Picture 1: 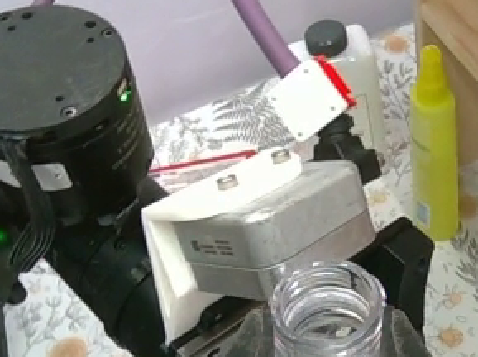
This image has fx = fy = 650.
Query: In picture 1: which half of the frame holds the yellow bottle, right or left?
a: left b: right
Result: b: right
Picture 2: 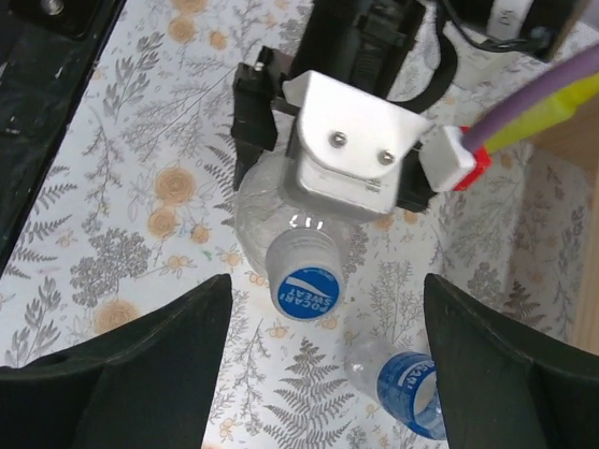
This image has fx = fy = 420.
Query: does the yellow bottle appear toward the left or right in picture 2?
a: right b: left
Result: a: right
